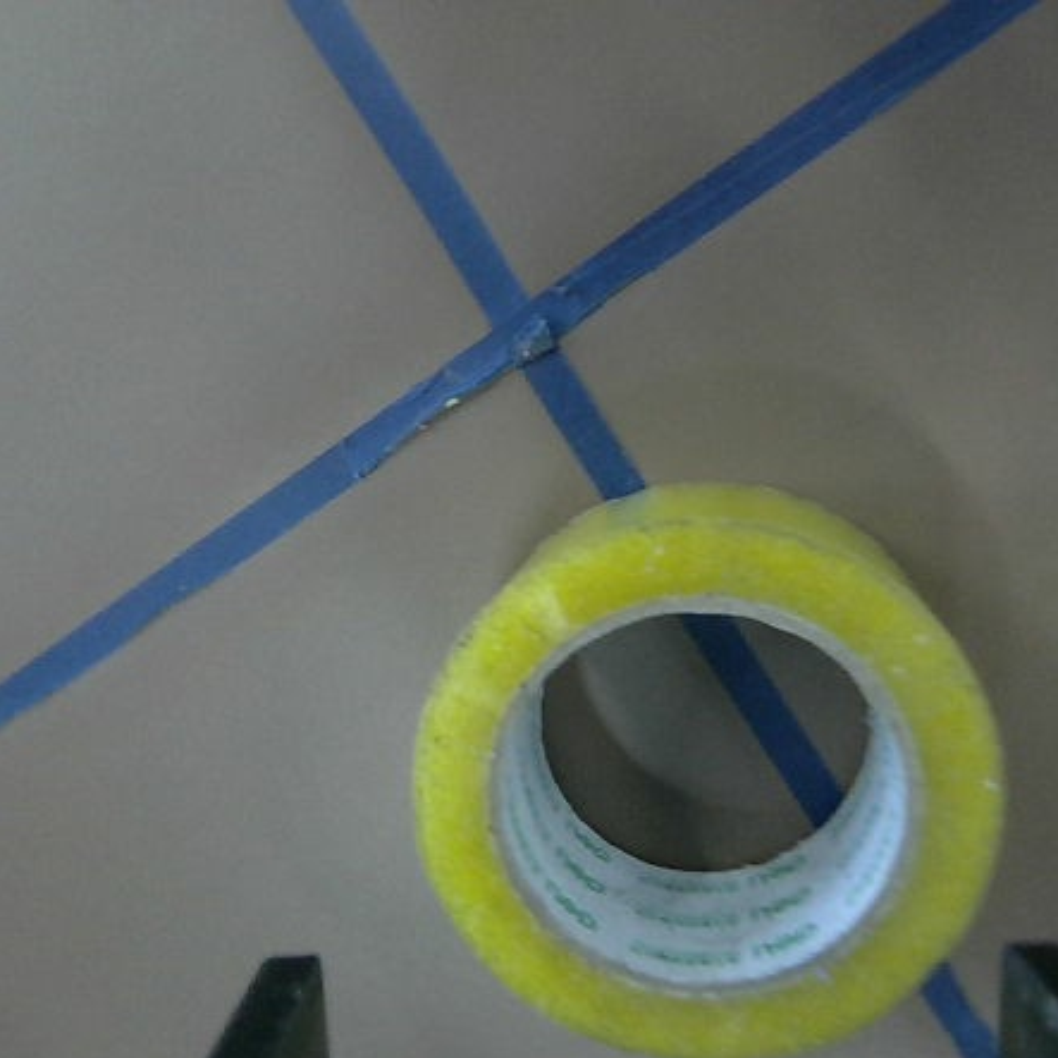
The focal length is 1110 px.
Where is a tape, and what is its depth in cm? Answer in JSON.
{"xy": [763, 961], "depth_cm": 22.9}
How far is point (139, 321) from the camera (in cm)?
25.2
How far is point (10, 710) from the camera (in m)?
0.279
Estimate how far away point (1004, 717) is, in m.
0.251
